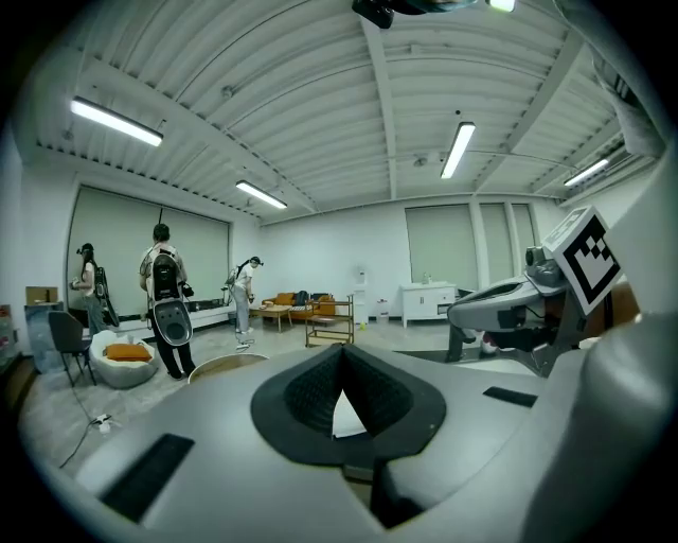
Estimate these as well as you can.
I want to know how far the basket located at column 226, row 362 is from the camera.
40.8 in
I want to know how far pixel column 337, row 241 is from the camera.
149.6 in
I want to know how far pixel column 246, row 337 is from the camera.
99.7 in
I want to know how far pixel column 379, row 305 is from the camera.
129.5 in
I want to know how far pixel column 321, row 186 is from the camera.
119.0 in
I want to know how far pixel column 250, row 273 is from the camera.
108.2 in
